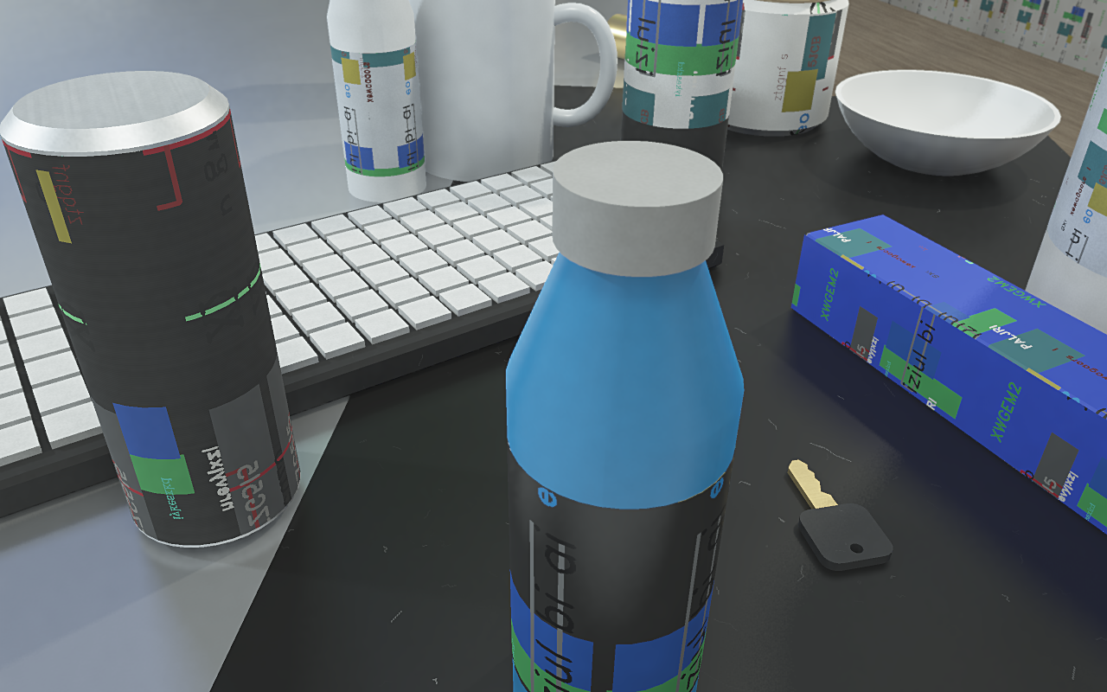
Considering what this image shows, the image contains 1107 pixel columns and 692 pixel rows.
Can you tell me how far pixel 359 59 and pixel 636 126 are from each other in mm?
151

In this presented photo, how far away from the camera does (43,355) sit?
1.094 ft

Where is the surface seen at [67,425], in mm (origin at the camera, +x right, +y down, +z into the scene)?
(-163, 27, 298)

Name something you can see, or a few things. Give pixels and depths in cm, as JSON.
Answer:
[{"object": "bowl", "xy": [943, 114], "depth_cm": 58.0}, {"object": "bottle", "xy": [621, 428], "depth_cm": 16.1}]

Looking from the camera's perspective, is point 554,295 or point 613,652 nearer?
point 554,295

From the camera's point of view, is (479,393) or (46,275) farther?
(46,275)

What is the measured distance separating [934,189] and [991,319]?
21.8 cm

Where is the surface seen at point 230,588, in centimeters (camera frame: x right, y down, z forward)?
(-9.5, 7.2, 26.2)

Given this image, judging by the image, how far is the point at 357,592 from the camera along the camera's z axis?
0.261m

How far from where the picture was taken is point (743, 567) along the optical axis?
271 mm

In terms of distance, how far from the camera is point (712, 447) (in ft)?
0.553

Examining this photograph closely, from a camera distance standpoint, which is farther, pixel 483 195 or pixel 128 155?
pixel 483 195

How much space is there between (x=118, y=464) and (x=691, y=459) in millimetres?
181

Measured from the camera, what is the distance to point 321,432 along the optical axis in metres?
0.323

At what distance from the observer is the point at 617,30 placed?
70.7 centimetres

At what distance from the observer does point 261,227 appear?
46.3 centimetres

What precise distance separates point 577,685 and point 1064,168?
19.43 inches

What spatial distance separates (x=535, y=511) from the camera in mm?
180
